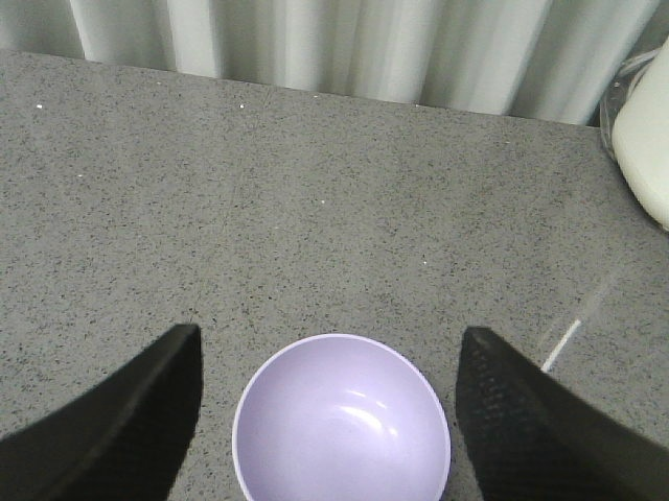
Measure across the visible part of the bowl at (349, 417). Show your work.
Actual span ≈ 13.0 cm
Opposite edges: (234, 417), (444, 417)
Span in the image = 444 - 234 = 210 px
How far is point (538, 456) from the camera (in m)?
0.08
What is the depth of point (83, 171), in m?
0.53
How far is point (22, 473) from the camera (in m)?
0.06
